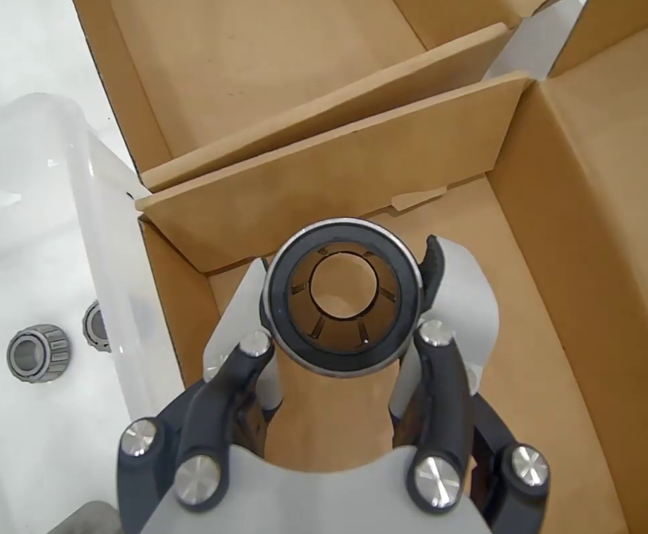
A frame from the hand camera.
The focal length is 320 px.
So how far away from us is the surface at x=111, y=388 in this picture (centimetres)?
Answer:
Around 20.8 cm.
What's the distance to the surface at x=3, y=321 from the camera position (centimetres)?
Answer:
Roughly 21.8 cm.
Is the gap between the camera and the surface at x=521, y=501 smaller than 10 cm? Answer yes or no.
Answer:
Yes.
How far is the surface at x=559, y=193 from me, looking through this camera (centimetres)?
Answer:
The camera is 14.9 cm from the surface at x=559, y=193.
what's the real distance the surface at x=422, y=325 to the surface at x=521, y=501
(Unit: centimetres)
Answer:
Just about 4.3 cm.
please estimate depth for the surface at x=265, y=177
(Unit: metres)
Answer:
0.157 m or so.
